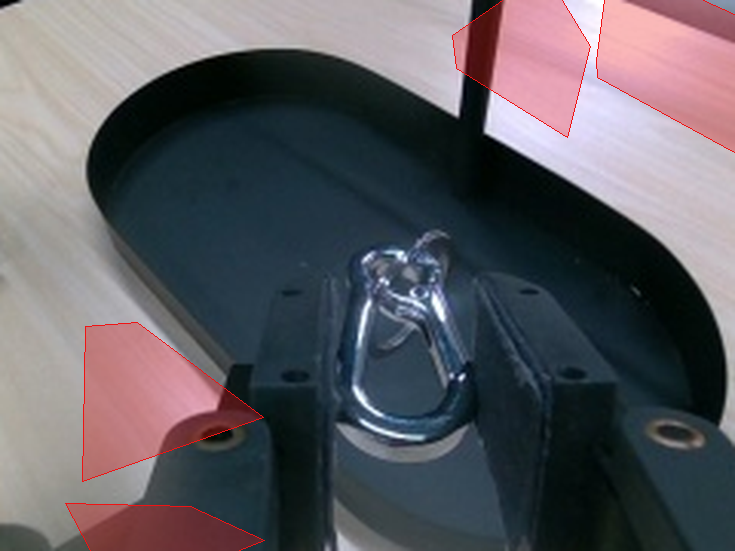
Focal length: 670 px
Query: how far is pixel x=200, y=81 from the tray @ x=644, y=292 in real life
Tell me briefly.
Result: 247 millimeters
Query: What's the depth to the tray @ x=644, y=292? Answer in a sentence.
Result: Its depth is about 275 millimeters.
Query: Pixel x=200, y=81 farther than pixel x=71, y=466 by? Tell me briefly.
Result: 128 millimeters farther.
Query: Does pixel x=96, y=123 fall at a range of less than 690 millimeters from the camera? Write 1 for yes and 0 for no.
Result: 1
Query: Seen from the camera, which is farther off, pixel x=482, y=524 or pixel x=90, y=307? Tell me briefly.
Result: Pixel x=90, y=307, I'd say.
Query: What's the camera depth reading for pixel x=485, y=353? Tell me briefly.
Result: Roughly 97 millimeters.
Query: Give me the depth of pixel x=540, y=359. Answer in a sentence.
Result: That's 79 millimeters.
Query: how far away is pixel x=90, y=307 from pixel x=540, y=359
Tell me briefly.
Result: About 244 millimeters.
